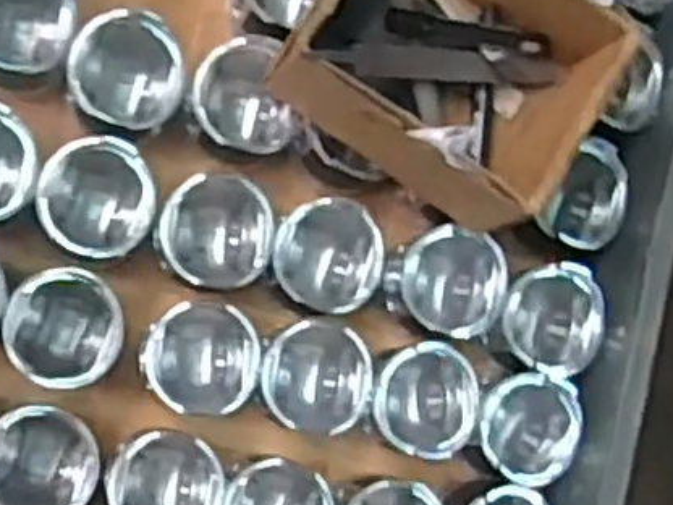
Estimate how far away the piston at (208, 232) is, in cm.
76.4
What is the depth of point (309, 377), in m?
0.746
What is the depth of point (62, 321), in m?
0.698
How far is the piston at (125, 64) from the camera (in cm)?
75.7
